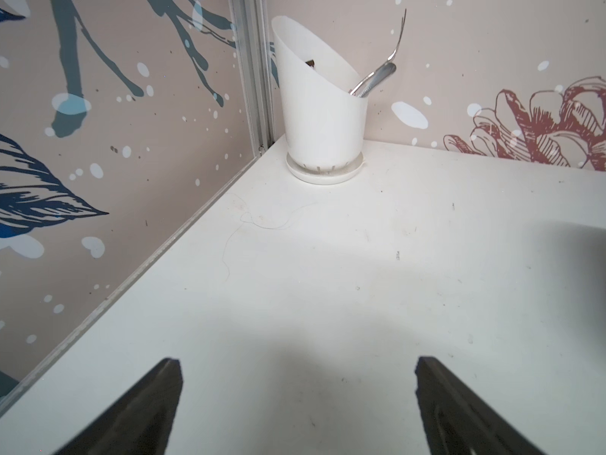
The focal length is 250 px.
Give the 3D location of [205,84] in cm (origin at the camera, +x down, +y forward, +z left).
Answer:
(-19.9, 37.4, 14.5)

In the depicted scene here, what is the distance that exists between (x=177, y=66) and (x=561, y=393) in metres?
0.48

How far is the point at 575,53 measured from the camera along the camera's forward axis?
0.31 metres

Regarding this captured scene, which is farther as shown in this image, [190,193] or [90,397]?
[190,193]

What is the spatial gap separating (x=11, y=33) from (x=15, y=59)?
1.7 cm

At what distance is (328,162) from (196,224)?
183mm

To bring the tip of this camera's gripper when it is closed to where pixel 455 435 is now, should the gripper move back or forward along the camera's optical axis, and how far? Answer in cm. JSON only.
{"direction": "back", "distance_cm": 1.8}

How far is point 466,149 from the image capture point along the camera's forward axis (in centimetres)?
40.9

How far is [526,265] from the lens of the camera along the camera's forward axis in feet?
0.83

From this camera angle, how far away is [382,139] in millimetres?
448

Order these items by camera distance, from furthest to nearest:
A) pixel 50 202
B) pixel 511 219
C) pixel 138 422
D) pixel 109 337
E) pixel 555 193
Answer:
pixel 555 193
pixel 511 219
pixel 50 202
pixel 109 337
pixel 138 422

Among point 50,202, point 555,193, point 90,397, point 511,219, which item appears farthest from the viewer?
point 555,193

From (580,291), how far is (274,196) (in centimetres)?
32.3

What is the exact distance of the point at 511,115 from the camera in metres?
0.37

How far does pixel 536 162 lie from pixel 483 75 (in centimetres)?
14.9

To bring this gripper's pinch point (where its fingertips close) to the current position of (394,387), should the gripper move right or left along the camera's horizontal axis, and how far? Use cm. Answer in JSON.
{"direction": "right", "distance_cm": 6.6}

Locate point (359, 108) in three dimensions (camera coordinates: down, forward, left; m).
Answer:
(-0.134, 0.306, -0.067)

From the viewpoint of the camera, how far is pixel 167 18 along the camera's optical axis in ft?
0.99

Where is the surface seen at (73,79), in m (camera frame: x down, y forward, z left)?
(-0.130, 0.232, 0.215)

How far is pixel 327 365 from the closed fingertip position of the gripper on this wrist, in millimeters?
111

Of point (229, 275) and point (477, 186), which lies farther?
point (477, 186)

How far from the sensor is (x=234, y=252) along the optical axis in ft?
0.91

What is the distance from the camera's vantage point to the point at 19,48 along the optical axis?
0.20 meters

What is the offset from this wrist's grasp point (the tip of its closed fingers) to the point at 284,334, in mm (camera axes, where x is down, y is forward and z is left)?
(34, 115, 14)

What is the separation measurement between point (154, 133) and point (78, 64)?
0.09 meters

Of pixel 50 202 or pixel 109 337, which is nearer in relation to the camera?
pixel 109 337

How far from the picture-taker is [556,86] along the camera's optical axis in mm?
335
